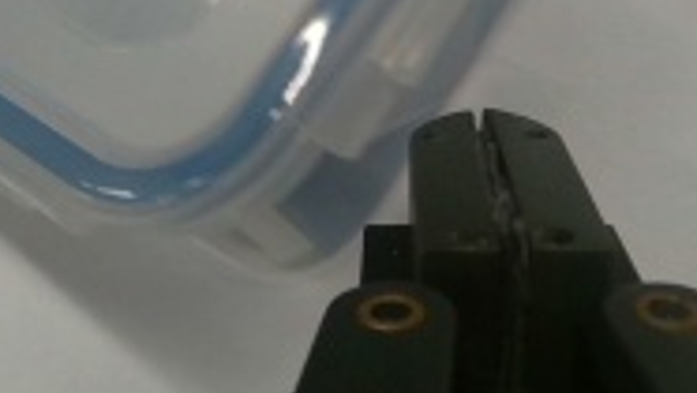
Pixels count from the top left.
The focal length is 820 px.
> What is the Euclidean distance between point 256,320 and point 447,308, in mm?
75
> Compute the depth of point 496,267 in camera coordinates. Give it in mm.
76
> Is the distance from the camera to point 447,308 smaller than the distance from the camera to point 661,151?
Yes.
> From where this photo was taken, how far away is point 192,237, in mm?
150
